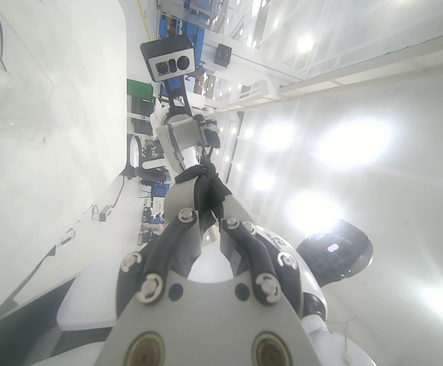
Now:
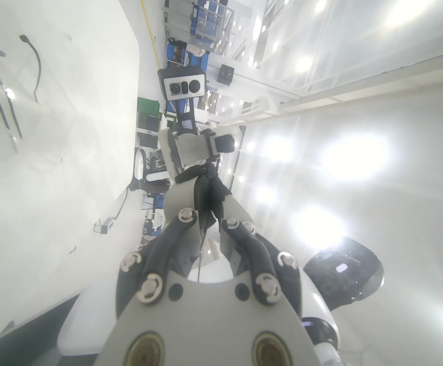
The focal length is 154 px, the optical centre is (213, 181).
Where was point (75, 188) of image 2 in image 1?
[63, 170]
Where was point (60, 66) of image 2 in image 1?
[31, 32]
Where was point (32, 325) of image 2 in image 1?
[33, 305]
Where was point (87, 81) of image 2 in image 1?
[65, 52]
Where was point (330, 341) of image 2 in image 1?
[318, 313]
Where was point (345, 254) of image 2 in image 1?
[337, 235]
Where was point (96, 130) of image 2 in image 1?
[81, 110]
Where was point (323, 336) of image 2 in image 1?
[312, 308]
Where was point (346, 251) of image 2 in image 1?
[338, 232]
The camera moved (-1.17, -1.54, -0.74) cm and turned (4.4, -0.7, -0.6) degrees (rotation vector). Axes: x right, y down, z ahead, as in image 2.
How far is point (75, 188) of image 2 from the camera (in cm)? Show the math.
Match in image 1: (63, 170)
Lens distortion: small
Without the rotation = (63, 170) rotated by (-4.4, 0.7, 0.6) degrees = (67, 180)
Disparity in x = 67 − 75 = -8 px, too small to triangulate
Depth by eye ≈ 34.0 cm
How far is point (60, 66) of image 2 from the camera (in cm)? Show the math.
Match in image 1: (31, 32)
Lens distortion: small
Without the rotation = (31, 32) rotated by (-4.4, 0.7, 0.6) degrees = (49, 53)
Disparity in y = 53 − 66 = -13 px
Pixels from centre = 53 − 181 = -128 px
Depth = (focal length × move down − pixels from centre × move ahead) / disparity = (154 × (-1.54) − (-128) × (-0.74)) / (-13) = (-237.16 − 94.72) / (-13) = -331.88 / (-13) = 25.5 cm
